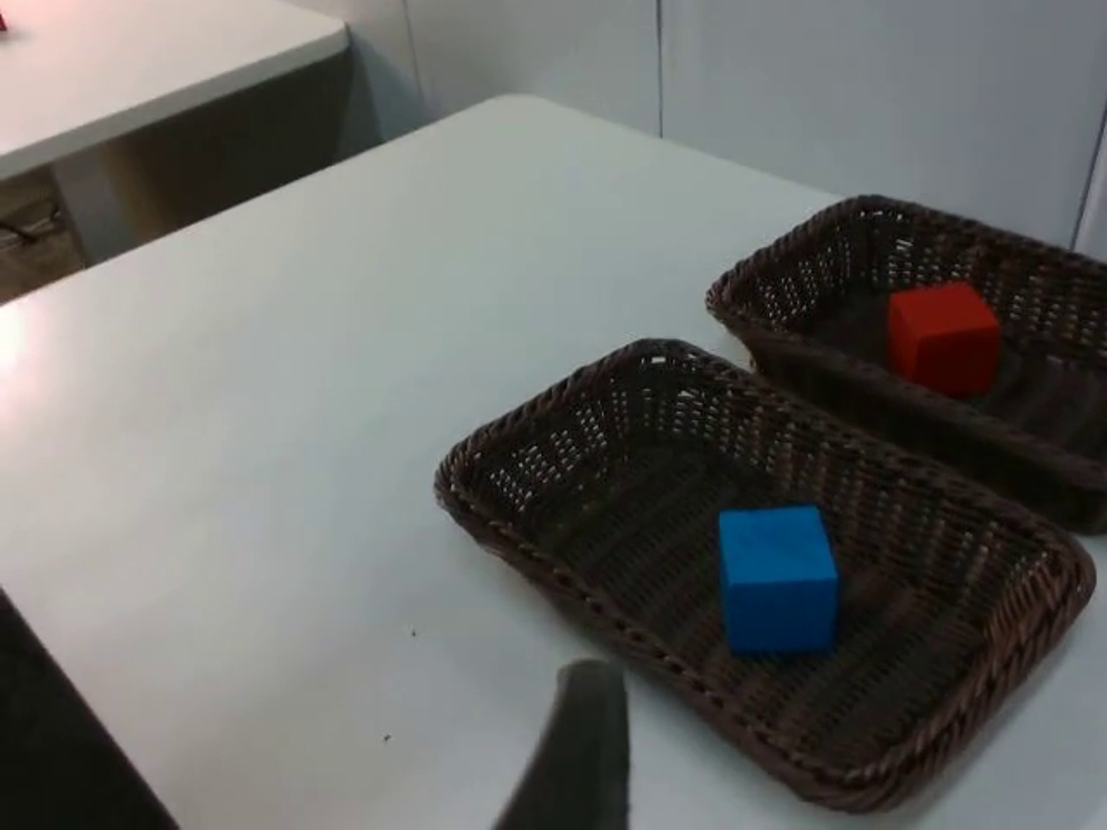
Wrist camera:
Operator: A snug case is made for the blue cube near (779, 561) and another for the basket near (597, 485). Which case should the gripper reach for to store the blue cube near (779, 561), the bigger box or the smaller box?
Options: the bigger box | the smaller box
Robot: the smaller box
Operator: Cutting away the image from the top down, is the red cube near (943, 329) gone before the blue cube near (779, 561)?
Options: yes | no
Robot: yes
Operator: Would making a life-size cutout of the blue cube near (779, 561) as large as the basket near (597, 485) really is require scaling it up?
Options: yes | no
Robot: yes
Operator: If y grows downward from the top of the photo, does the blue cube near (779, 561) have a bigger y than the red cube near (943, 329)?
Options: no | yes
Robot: yes
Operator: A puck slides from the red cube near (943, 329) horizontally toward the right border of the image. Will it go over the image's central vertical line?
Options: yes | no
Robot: no
